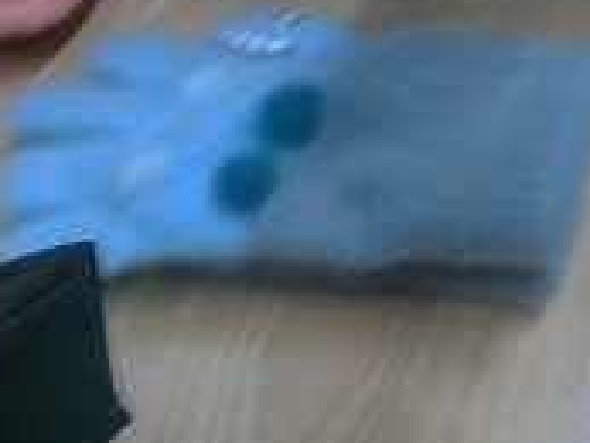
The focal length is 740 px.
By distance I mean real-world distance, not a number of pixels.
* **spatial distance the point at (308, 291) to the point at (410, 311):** 22 millimeters
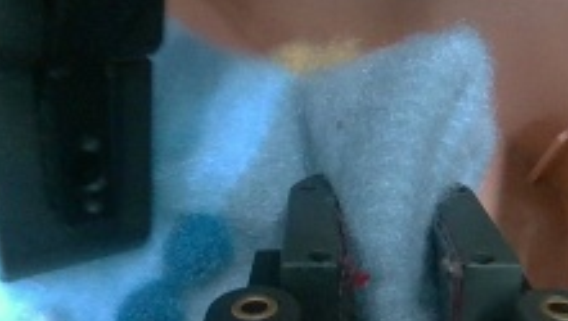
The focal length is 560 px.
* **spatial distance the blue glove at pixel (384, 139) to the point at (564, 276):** 100 millimeters
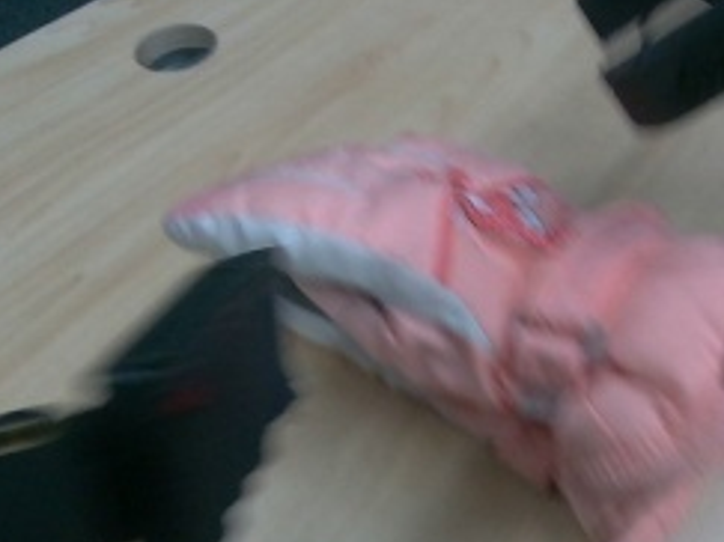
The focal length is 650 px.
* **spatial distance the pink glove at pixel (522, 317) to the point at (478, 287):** 17 millimeters
